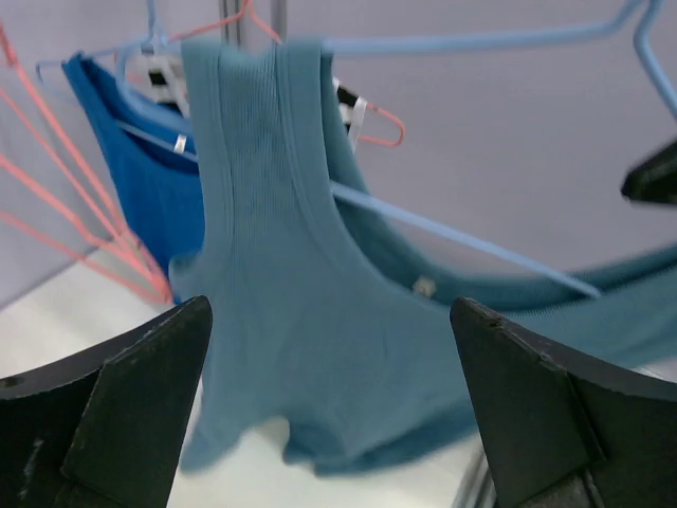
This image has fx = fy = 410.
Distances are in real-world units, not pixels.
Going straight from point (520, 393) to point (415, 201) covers 68.7 centimeters.
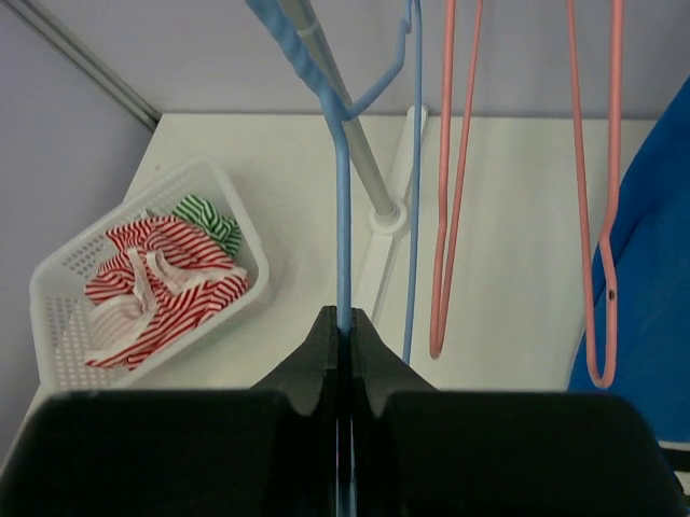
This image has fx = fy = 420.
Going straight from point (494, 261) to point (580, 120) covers 22.7 centimeters.
